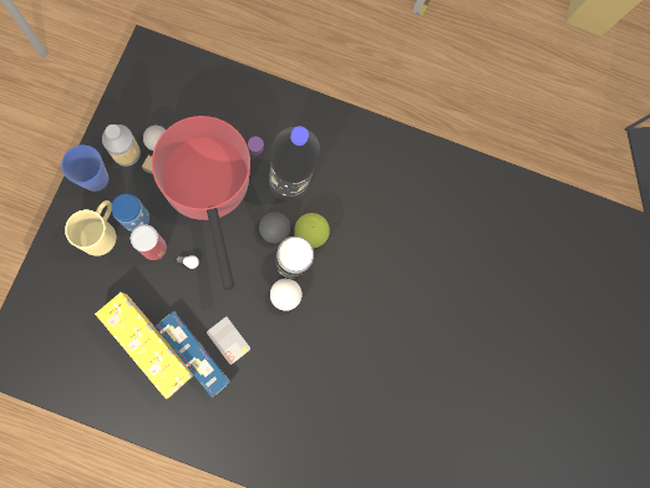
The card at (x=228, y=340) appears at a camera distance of 4 ft.
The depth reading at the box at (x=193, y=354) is 4 ft.
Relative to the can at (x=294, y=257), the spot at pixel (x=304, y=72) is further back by 3 ft.
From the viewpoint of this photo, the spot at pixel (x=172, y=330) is 4 ft away.
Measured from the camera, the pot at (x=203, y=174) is 4 ft away.
